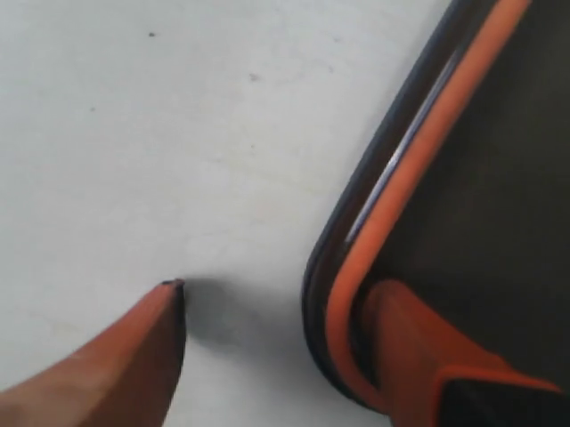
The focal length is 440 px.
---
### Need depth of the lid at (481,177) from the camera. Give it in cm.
12.1 centimetres

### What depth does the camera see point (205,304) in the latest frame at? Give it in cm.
13.7 centimetres

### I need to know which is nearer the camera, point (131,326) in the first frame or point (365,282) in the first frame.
point (131,326) in the first frame

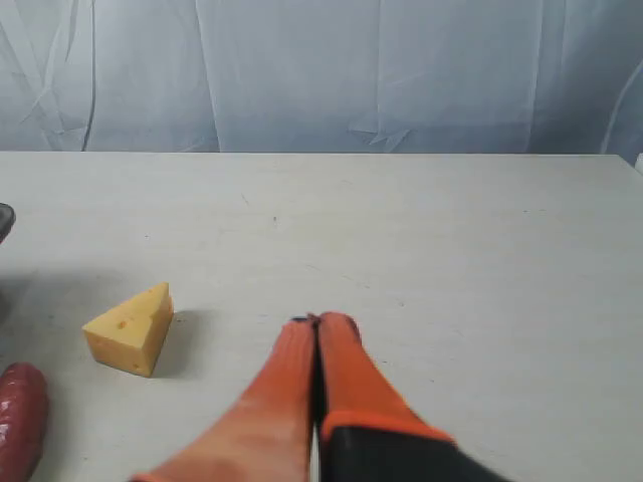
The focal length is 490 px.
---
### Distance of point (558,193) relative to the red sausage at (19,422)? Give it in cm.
57.1 centimetres

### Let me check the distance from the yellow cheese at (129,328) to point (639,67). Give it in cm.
74.7 centimetres

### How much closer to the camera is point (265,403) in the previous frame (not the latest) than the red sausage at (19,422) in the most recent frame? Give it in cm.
14.5 centimetres

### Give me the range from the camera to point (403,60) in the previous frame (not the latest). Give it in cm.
11.8 centimetres

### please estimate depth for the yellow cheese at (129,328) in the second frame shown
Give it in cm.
35.2 centimetres

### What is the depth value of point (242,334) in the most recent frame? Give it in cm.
39.0 centimetres

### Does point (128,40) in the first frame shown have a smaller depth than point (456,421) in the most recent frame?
yes

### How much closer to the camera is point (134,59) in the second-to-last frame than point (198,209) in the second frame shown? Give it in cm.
45.0 centimetres

